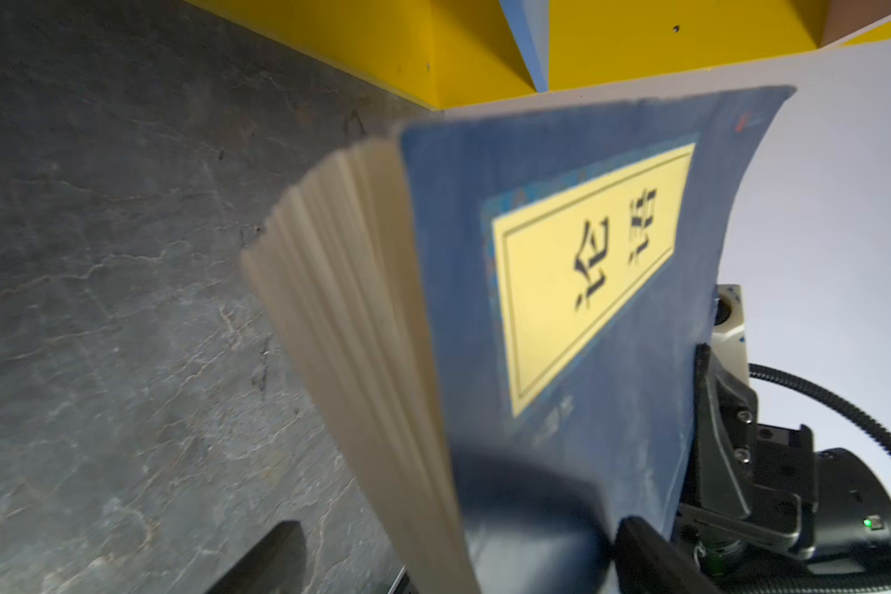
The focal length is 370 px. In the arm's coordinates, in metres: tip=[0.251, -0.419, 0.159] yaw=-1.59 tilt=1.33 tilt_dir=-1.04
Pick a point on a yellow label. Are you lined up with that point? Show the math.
Yellow label: at (584, 243)
Where the gripper would land if lowered vertically: (448, 543)
Error right in the image ≈ -0.017 m (measured in the arm's xy plane; from this camera angle, the point appears right of the landing spot)
Error up in the image ≈ 0.065 m
Image right, in the arm's axes = (cos(yaw), sin(yaw)) = (cos(-1.59), sin(-1.59)) = (-0.019, -1.000)
Image up, in the arm's axes = (-sin(yaw), cos(yaw)) = (1.000, -0.019)
Move = error right * image right + error up * image up = -0.017 * (-0.019, -1.000) + 0.065 * (1.000, -0.019) = (0.065, 0.016) m
New position = tip + move = (0.251, -0.419) + (0.065, 0.016) = (0.316, -0.403) m
Length of the move = sqrt(0.065^2 + 0.016^2) = 0.067 m
Lined up (within 0.02 m)? 0.067 >= 0.02, so no
